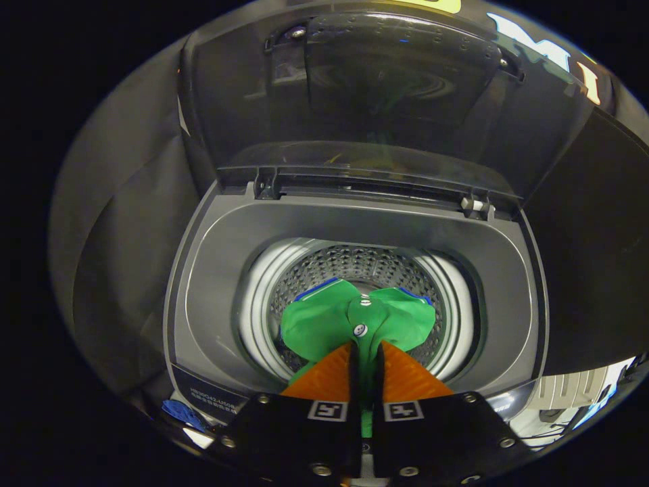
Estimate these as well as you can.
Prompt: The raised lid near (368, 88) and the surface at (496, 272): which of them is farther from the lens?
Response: the surface at (496, 272)

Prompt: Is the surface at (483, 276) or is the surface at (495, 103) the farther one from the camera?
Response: the surface at (483, 276)

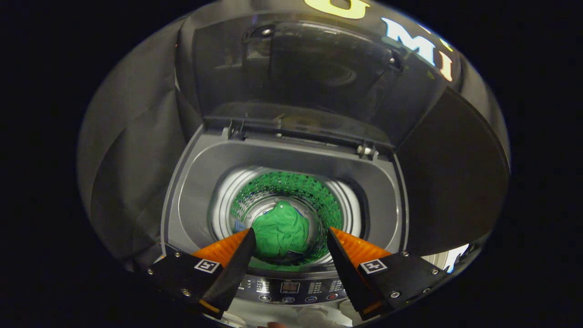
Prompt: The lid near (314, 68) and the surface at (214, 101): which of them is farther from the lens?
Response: the surface at (214, 101)

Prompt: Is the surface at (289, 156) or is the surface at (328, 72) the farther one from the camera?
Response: the surface at (289, 156)

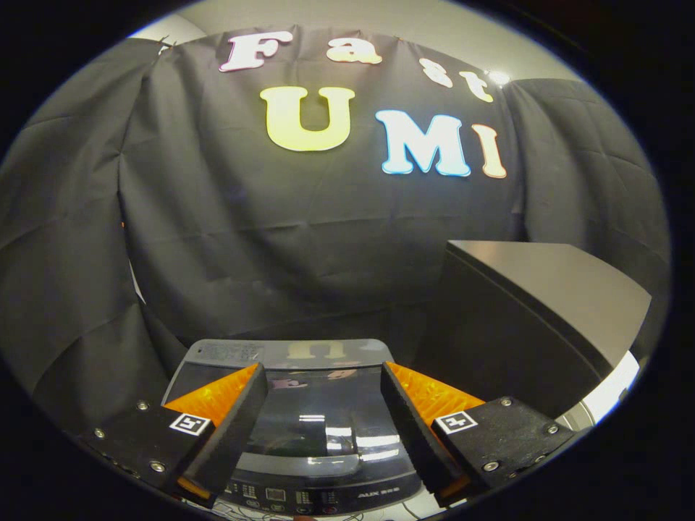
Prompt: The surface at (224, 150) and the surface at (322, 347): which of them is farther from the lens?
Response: the surface at (224, 150)

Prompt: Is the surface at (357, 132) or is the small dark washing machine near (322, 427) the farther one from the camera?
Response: the surface at (357, 132)

